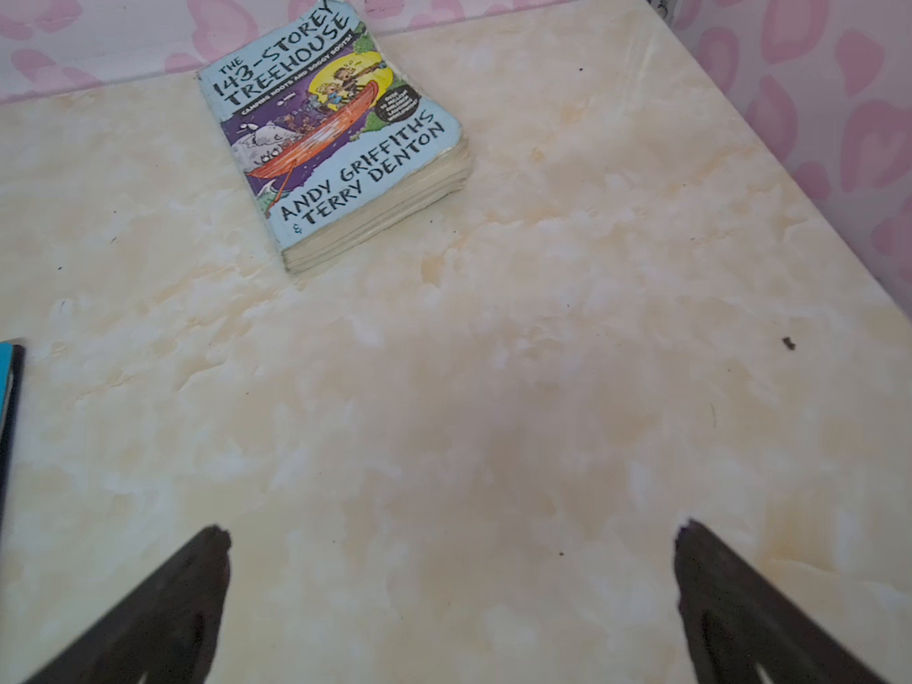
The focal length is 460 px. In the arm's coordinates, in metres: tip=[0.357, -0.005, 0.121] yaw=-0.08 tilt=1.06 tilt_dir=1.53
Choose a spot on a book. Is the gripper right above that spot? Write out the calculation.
Book: pixel (345, 147)
Where the gripper would land: (462, 586)
Gap right in the image ≈ -0.069 m
Gap up in the image ≈ 0.224 m
Image right, in the arm's axes = (cos(yaw), sin(yaw)) = (cos(-0.08), sin(-0.08)) = (0.997, -0.080)
Image up, in the arm's axes = (-sin(yaw), cos(yaw)) = (0.080, 0.997)
Move = gap right * image right + gap up * image up = -0.069 * (0.997, -0.080) + 0.224 * (0.080, 0.997) = (-0.051, 0.229) m
Goal = tip + move = (0.357, -0.005) + (-0.051, 0.229) = (0.306, 0.224) m
Distance to move = sqrt((-0.051)^2 + 0.229^2) = 0.235 m
Lined up (within 0.02 m)? 0.235 >= 0.02, so no
